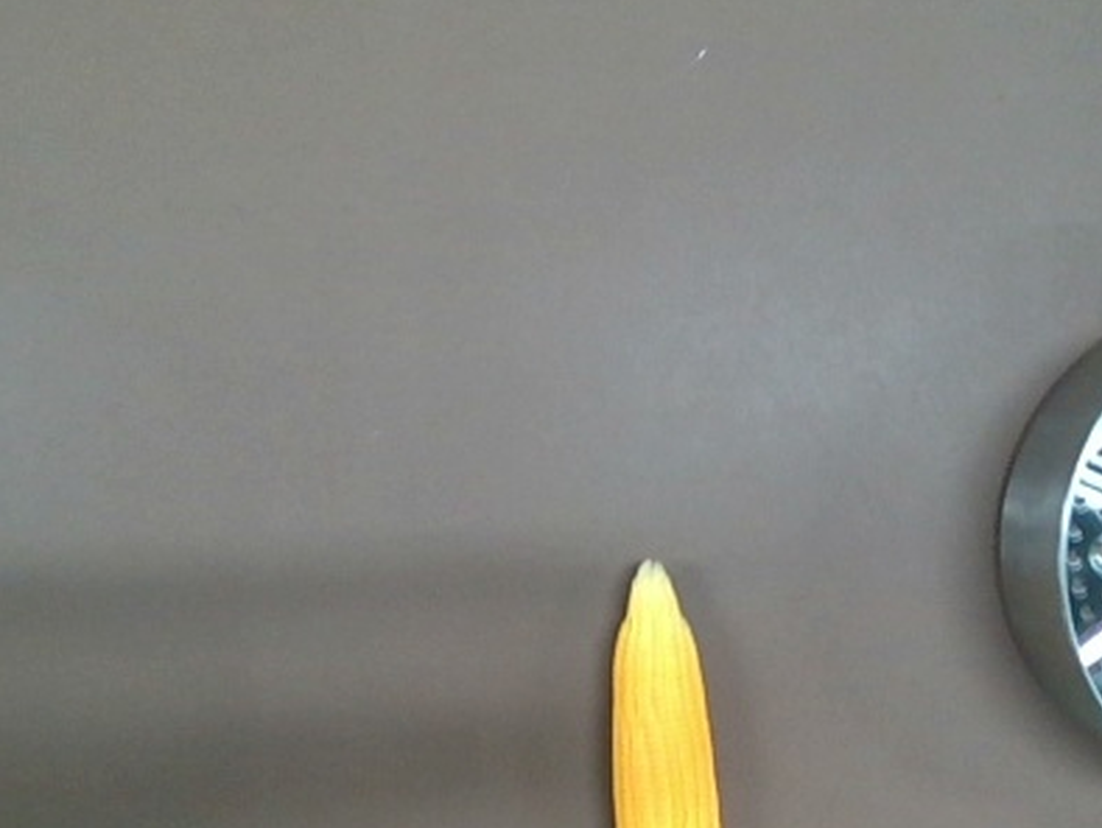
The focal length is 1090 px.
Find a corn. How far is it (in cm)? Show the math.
Position in the image: (667, 801)
Edge pixels: (612, 780), (713, 775)
Apparent size = sqrt((713 - 612)^2 + (780 - 775)^2) = 101 px
Real size ≈ 4.7 cm
Distance = focal length * real size / apparent size = 1090 * 4.7 / 101 = 50.7 cm
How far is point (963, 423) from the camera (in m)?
0.52
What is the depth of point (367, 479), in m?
0.53
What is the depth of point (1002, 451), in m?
0.52
